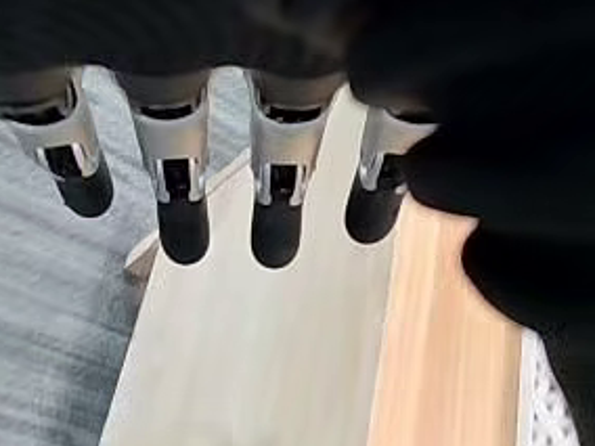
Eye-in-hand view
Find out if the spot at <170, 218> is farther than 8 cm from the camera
Yes.
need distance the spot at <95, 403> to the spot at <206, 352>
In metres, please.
Looks like 0.210 m.
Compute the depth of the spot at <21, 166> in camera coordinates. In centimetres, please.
59.8 cm or so.
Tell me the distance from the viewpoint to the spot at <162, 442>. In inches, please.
I'd estimate 16.2 in.
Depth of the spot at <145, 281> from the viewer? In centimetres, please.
The spot at <145, 281> sits about 64.2 cm away.
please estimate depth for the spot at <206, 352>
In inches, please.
It's about 16.5 in away.
